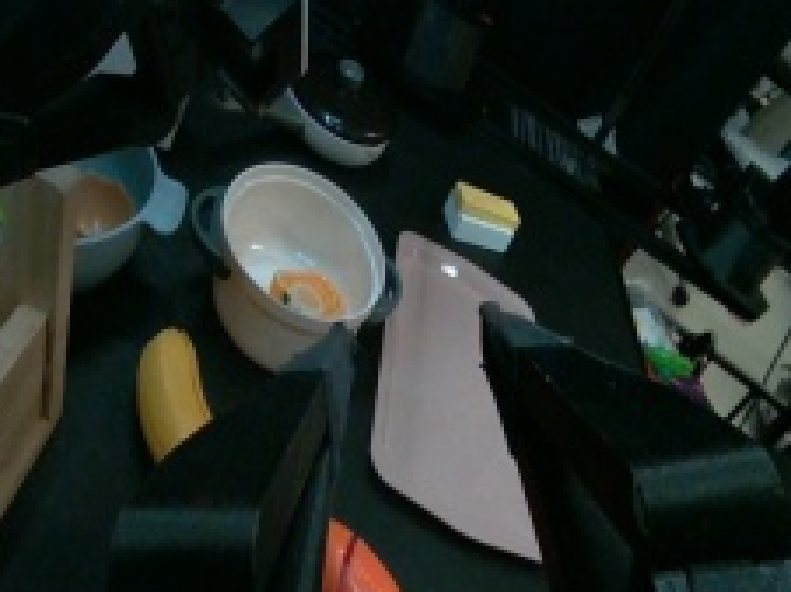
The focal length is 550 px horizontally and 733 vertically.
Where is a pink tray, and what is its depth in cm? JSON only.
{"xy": [439, 439], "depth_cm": 38.6}
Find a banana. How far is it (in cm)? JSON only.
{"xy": [173, 404], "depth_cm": 28.0}
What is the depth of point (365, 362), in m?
0.395
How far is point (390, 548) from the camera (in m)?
0.322
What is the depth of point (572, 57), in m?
0.858
